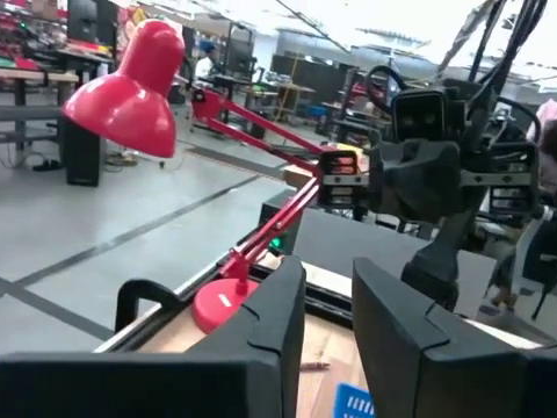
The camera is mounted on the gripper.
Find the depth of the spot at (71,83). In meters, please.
Approximately 3.743 meters.
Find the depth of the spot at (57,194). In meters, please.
Approximately 3.169 meters.
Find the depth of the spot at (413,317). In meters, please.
Approximately 0.068 meters.
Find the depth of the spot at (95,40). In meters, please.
Approximately 4.017 meters.
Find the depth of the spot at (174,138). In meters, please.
Approximately 0.444 meters.
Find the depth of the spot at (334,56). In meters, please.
Approximately 5.217 meters.
